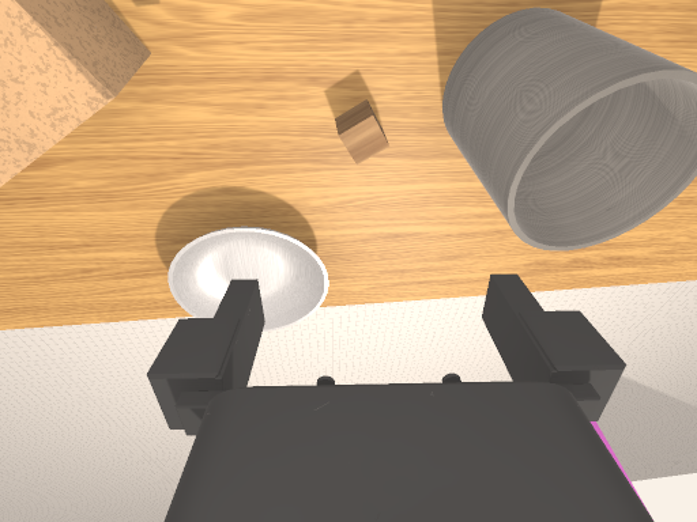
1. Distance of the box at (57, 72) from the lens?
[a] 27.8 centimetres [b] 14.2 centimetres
b
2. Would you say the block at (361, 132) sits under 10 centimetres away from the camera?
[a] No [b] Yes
a
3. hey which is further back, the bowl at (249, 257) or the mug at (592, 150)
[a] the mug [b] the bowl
b
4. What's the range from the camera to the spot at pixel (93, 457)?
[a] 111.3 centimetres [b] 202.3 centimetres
b
